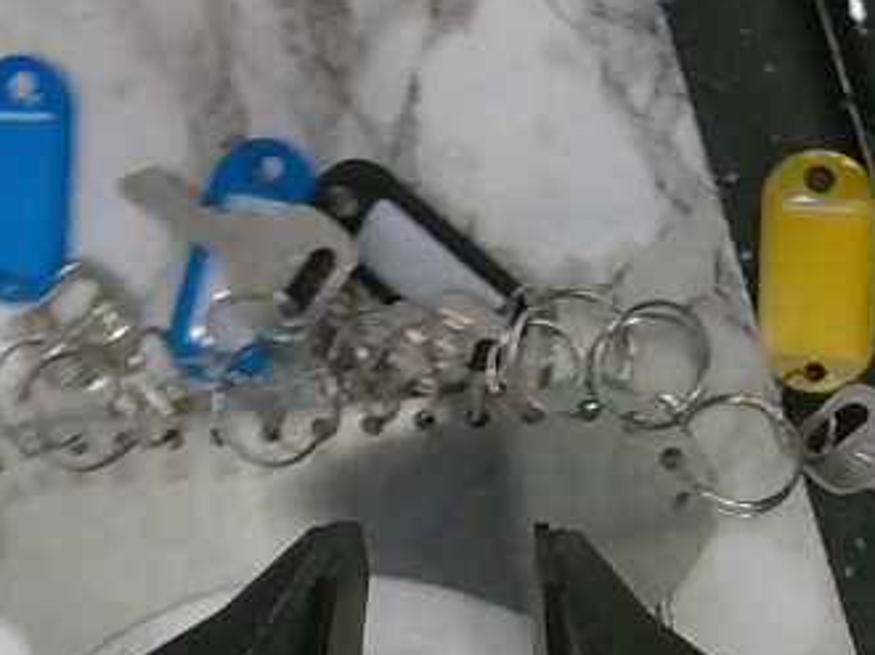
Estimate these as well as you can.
From the camera's view, to catch the blue tag near (17, 178) before it topples sideways into the yellow tag near (817, 197), put the support on its left or right side?
(1) left (2) right

(2)

If a gripper meant to grasp the rightmost of the yellow tag near (817, 197) or the blue tag near (17, 178) in the image slipped onto the other one, which did it end up grasping?
(1) the yellow tag (2) the blue tag

(2)

